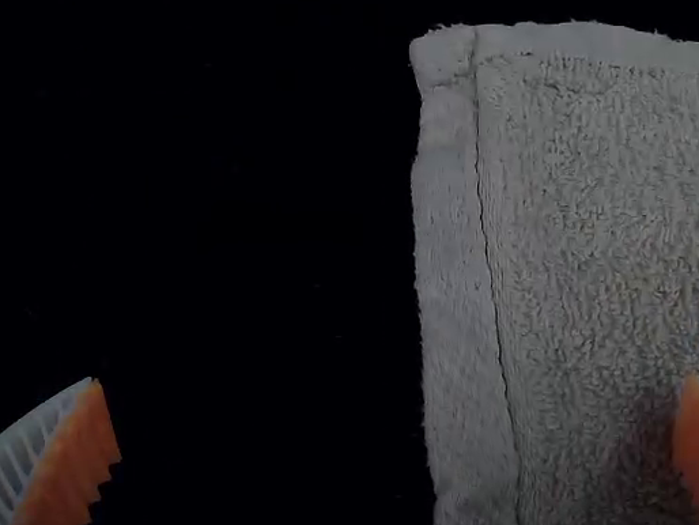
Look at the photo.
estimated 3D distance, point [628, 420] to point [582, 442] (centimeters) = 0.9
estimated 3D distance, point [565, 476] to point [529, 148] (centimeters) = 6.0
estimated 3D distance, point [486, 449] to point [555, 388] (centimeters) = 1.5
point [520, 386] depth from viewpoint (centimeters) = 11.7
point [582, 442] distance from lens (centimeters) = 11.2
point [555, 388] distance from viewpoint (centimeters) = 11.6
